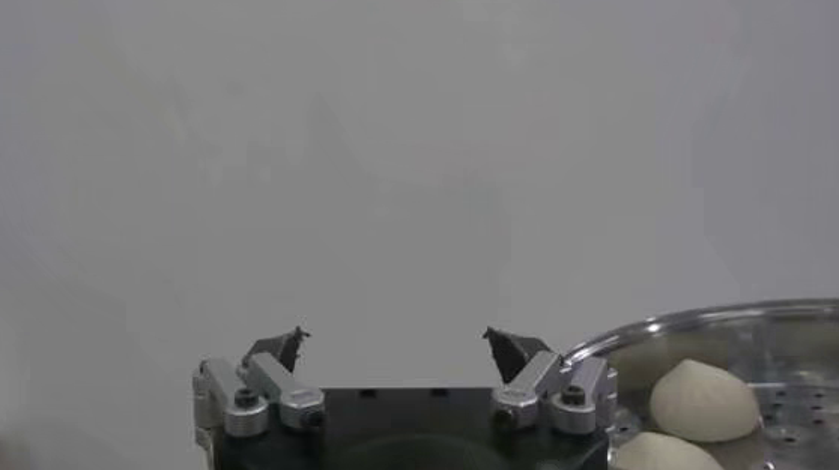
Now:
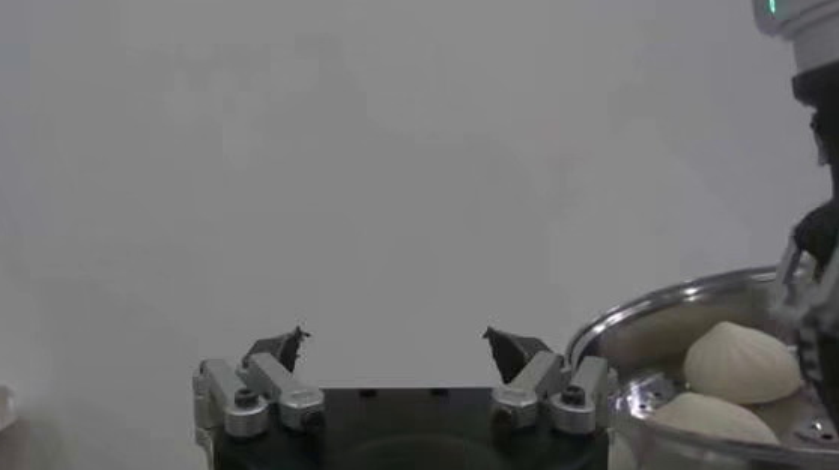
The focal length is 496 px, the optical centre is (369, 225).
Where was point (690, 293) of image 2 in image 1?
[654, 330]
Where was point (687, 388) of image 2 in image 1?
[651, 424]
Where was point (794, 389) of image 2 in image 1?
[752, 427]
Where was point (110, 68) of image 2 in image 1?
[98, 93]
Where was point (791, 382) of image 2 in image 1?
[749, 420]
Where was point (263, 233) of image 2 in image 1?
[245, 258]
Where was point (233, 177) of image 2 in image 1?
[217, 203]
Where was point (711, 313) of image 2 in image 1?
[676, 350]
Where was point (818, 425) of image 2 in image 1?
[771, 465]
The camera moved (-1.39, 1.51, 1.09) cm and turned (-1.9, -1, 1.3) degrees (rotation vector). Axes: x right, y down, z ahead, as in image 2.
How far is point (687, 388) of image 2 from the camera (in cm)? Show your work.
In image 1: (651, 424)
Lens distortion: small
With the camera's turn undone = (651, 424) rotated by (1.9, 1, -1.3) degrees = (663, 401)
Disparity in x = 663 - 687 = -24 px
Pixels from centre = 663 - 369 = 294 px
Depth = (focal length * move right - pixels from centre * move ahead) / disparity = (496 * (-1.39) - 294 * 1.09) / (-24) = (-689.44 - 320.46) / (-24) = -1009.9 / (-24) = 42.1 cm
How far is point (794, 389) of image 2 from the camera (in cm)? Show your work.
In image 1: (752, 427)
Lens distortion: small
With the camera's turn undone = (752, 427) rotated by (1.9, 1, -1.3) degrees = (765, 402)
Disparity in x = 765 - 794 = -29 px
Pixels from centre = 765 - 369 = 396 px
Depth = (focal length * move right - pixels from centre * move ahead) / disparity = (496 * (-1.39) - 396 * 1.09) / (-29) = (-689.44 - 431.64) / (-29) = -1121.08 / (-29) = 38.7 cm
